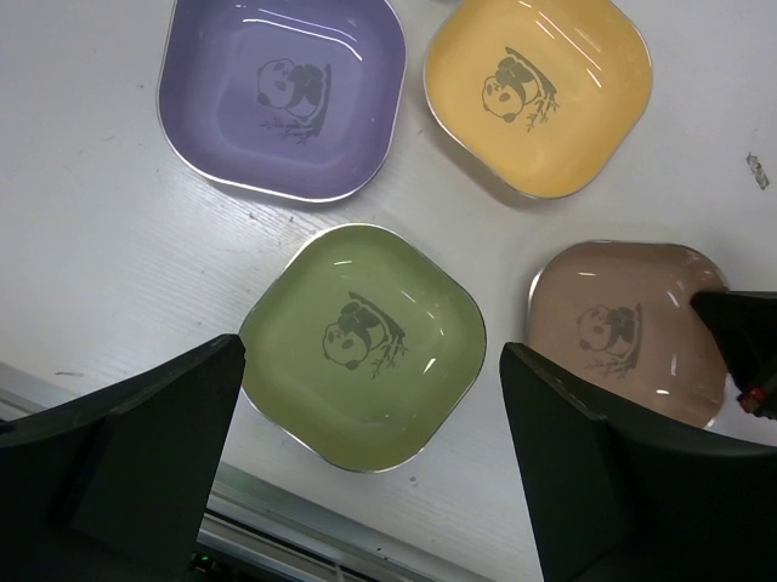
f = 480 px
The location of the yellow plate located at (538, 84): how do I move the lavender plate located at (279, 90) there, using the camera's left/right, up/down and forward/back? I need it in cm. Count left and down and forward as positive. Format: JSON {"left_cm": -18.3, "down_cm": -1.6, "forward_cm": 2.6}
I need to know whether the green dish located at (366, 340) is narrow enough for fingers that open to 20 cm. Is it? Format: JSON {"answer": true}
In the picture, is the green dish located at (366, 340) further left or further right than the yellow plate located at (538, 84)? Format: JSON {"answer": "left"}
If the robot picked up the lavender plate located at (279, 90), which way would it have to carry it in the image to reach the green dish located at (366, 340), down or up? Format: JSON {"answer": "down"}
